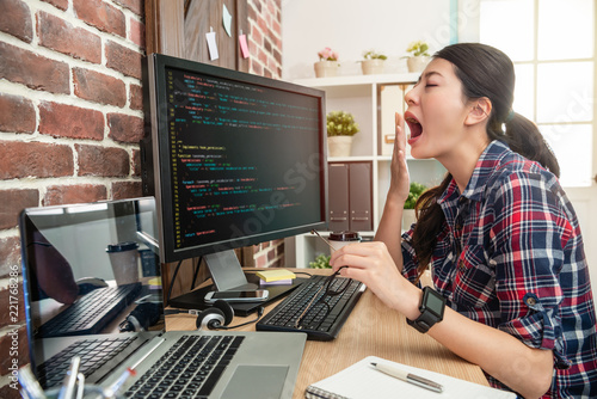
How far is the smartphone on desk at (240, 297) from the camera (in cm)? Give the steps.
Edges: (204, 297), (269, 295)
Physical size across the line of sight ≈ 15.8 cm
Size in pixels = √((269 − 204)² + (297 − 295)²) = 65 px
Focal length ≈ 430 px
Depth = focal length × physical size / size in pixels = 430 × 15.8 / 65 = 104.5 cm
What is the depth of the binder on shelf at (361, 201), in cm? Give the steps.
Edges: (360, 161), (361, 231)
Physical size across the line of sight ≈ 37.7 cm
Size in pixels = √((361 − 360)² + (231 − 161)²) = 70 px
Depth = focal length × physical size / size in pixels = 430 × 37.7 / 70 = 231.6 cm
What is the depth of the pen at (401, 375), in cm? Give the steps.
Edges: (369, 363), (442, 389)
Physical size across the line of sight ≈ 11.2 cm
Size in pixels = √((442 − 369)² + (389 − 363)²) = 77 px
Depth = focal length × physical size / size in pixels = 430 × 11.2 / 77 = 62.5 cm
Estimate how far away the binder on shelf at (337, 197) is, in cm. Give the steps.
Edges: (338, 163), (339, 232)
Physical size across the line of sight ≈ 37.9 cm
Size in pixels = √((339 − 338)² + (232 − 163)²) = 69 px
Depth = focal length × physical size / size in pixels = 430 × 37.9 / 69 = 236.2 cm
